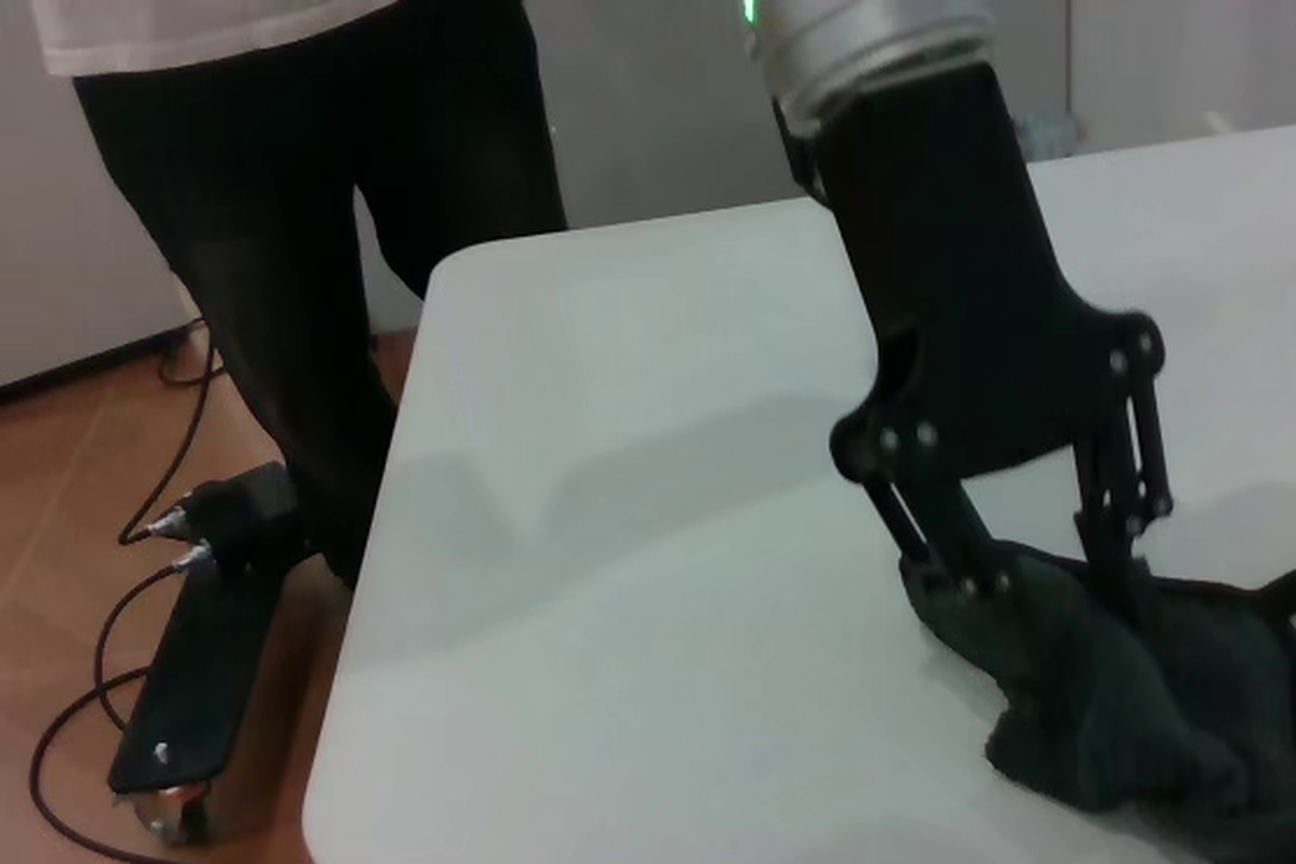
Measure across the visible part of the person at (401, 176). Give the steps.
Real span ~ 37.9 cm
Endpoints: (192, 294), (543, 98)
Span in pixels = sqrt((543 - 192)**2 + (294 - 98)**2) = 402 px
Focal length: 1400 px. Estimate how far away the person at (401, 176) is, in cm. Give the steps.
Depth = focal length * real span / span in pixels = 1400 * 37.9 / 402 = 132.0 cm
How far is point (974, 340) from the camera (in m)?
0.33
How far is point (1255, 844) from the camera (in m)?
0.33
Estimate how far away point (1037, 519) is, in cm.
46.7
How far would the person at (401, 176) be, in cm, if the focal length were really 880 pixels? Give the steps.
Depth = focal length * real span / span in pixels = 880 * 37.9 / 402 = 83.0 cm
